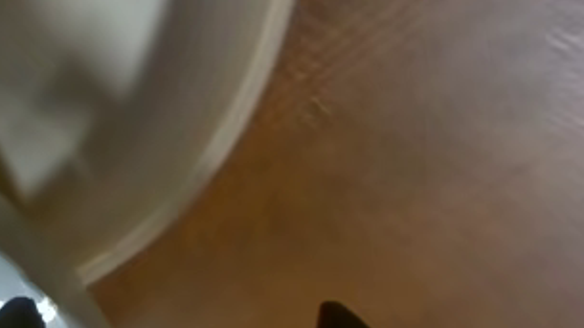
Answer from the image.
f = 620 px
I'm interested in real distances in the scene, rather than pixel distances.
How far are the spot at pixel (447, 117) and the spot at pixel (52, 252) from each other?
About 96 mm apart.
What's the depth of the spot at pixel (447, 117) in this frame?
Roughly 148 mm.
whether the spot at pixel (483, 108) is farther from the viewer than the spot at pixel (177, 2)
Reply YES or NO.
YES
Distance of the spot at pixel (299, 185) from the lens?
Maybe 153 mm.
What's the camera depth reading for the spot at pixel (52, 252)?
It's about 142 mm away.
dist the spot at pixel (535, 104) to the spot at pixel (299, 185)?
About 55 mm apart.
